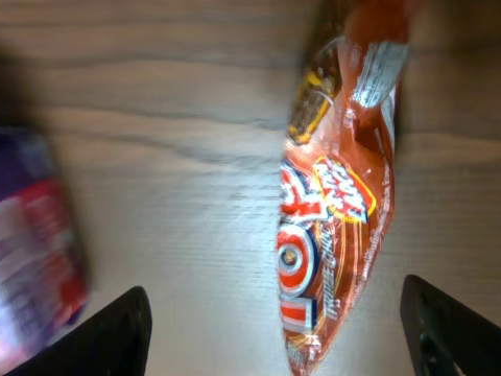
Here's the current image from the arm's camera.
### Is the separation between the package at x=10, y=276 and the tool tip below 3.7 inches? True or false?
false

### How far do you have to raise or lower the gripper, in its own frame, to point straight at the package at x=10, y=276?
down: 1.3 inches

